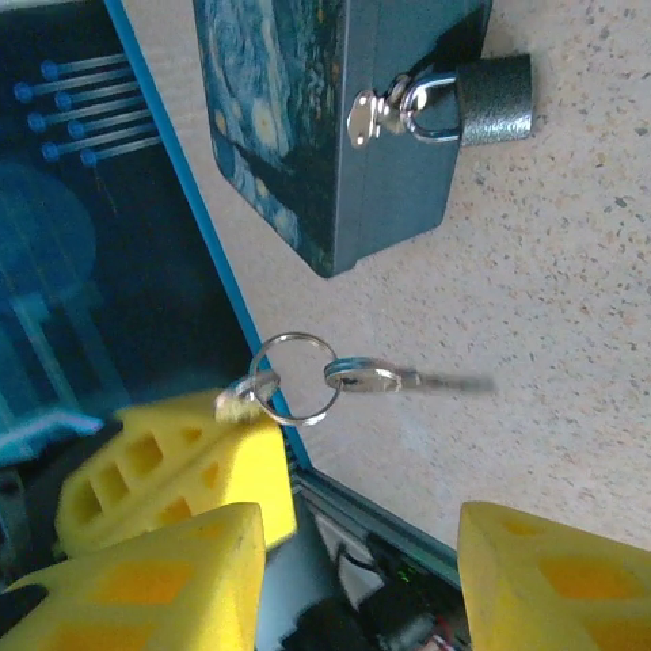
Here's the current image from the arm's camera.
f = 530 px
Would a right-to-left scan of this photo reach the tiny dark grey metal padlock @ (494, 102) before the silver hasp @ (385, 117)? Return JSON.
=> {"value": "yes"}
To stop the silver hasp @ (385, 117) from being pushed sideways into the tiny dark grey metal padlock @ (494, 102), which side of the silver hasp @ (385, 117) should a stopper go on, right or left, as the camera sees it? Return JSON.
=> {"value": "right"}
